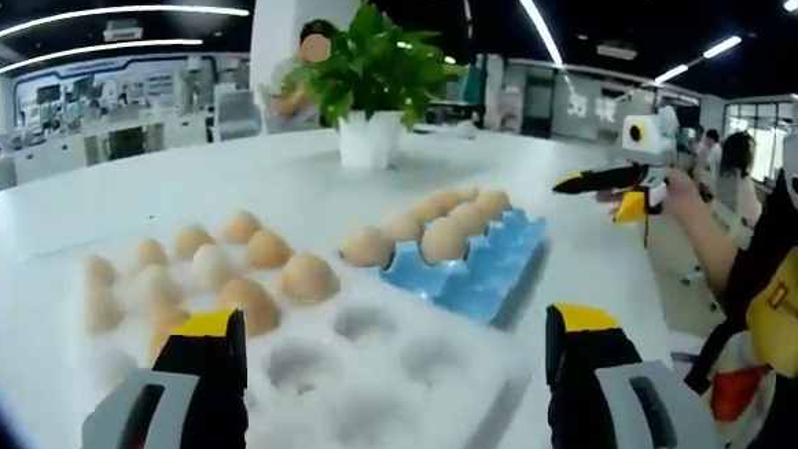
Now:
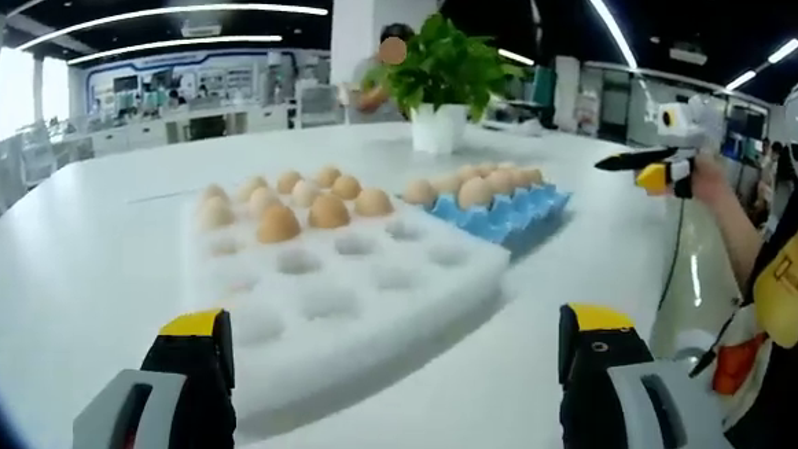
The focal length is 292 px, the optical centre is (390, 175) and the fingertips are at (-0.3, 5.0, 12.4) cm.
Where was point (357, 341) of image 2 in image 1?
out of view
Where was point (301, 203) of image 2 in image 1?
[207, 287]
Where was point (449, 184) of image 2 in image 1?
[405, 227]
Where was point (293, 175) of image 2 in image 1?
[195, 231]
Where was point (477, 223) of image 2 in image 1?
[456, 287]
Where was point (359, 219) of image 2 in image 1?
[293, 310]
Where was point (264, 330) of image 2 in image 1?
out of view
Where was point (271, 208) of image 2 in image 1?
[165, 304]
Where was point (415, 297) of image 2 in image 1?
out of view
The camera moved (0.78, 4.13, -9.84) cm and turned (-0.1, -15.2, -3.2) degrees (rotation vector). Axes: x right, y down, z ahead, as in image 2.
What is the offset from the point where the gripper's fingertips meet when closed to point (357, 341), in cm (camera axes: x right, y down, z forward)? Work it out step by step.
Same point in image 1: out of view, so can't triangulate
Depth by eye ≈ 14.5 cm
Right of the camera ≈ -1.8 cm
Down from the camera ≈ 9.3 cm
Offset = (right, down, depth) - fingertips = (-1.8, 9.3, 14.5) - (-0.3, 5.0, 12.4) = (-1.5, 4.3, 2.1) cm
Between the fingers? no
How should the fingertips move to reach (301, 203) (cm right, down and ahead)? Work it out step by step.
Same point in image 1: (207, 287)
Lens distortion: too large to triangulate
Depth by eye ≈ 29.5 cm
Right of the camera ≈ -9.3 cm
Down from the camera ≈ 2.9 cm
Offset = (right, down, depth) - fingertips = (-9.3, 2.9, 29.5) - (-0.3, 5.0, 12.4) = (-9.0, -2.1, 17.1) cm
Between the fingers? no
